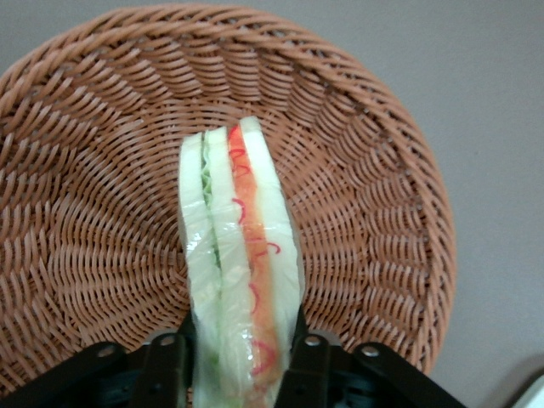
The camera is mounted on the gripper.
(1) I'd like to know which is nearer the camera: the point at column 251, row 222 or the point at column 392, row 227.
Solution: The point at column 251, row 222
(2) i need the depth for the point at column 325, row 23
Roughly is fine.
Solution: 22 cm
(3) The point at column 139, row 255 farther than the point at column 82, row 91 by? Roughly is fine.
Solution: 4 cm
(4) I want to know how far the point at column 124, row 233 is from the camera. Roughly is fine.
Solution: 22 cm
